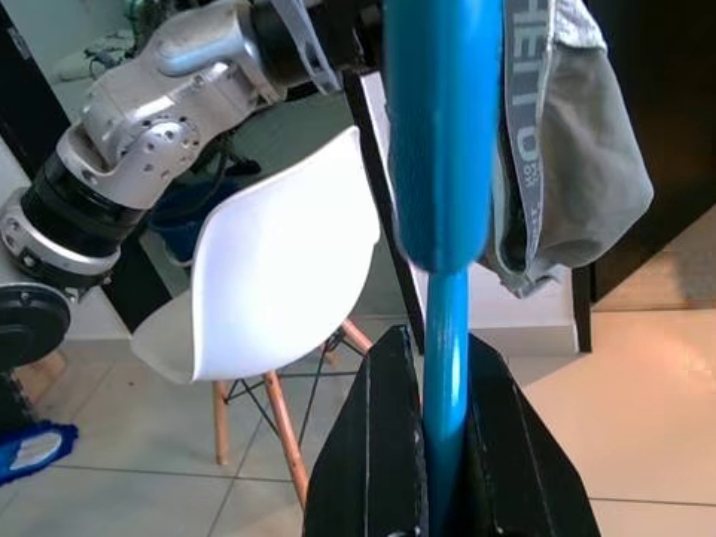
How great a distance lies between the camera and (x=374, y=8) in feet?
0.870

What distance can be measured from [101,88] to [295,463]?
861mm

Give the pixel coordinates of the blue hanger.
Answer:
(441, 110)

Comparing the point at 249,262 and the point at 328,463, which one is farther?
the point at 249,262

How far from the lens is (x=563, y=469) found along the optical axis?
71 millimetres

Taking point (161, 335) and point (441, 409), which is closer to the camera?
point (441, 409)

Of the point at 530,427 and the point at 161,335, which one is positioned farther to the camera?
the point at 161,335

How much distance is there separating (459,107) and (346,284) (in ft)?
2.866

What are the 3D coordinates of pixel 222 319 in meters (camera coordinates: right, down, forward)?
(-0.189, 0.070, 0.839)

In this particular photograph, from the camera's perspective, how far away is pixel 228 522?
1.190 metres

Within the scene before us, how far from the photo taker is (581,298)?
1143mm

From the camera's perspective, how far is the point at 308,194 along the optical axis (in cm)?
82.0

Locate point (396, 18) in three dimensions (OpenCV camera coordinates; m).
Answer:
(0.004, -0.027, 0.064)

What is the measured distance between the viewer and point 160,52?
290mm

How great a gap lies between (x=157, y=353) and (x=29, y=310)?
69.5 cm

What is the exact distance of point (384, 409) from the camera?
0.078 metres

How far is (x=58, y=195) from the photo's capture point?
1.065ft

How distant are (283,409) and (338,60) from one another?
2.780 ft
